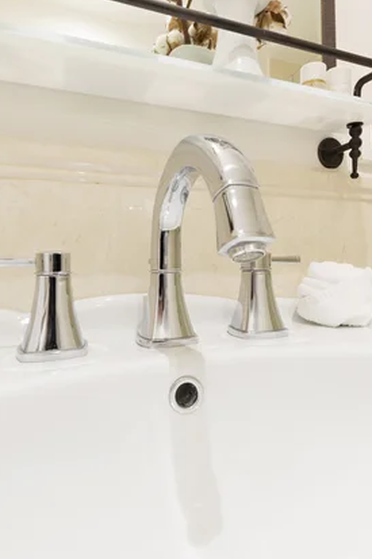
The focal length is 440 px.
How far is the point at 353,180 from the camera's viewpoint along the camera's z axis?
79 cm

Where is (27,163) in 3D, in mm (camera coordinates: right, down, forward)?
(-207, -153, 576)

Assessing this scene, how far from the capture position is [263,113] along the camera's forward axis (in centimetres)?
69

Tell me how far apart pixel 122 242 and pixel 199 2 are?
461mm

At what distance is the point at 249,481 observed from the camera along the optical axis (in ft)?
1.42

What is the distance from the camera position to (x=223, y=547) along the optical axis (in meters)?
0.41

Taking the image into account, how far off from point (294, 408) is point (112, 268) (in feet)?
1.03

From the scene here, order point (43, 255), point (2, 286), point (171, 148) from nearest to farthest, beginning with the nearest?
point (43, 255)
point (2, 286)
point (171, 148)

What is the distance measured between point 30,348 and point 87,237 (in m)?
0.22

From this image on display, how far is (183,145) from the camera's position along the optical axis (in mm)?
398

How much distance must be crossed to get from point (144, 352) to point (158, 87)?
0.38m

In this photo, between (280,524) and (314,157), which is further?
(314,157)

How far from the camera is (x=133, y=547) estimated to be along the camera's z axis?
15.0 inches

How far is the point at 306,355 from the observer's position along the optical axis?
17.5 inches

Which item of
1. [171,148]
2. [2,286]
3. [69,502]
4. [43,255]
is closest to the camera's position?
[69,502]

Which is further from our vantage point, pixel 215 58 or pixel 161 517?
pixel 215 58

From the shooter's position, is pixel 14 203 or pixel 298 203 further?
pixel 298 203

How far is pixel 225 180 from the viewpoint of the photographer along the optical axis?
326 millimetres

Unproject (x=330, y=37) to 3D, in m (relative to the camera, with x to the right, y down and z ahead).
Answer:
(0.28, -0.47, 0.83)

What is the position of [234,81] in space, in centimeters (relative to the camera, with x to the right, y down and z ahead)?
(7, -27, 60)

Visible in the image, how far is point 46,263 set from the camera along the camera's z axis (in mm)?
433

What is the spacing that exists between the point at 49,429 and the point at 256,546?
0.73ft

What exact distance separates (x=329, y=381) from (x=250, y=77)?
42 cm
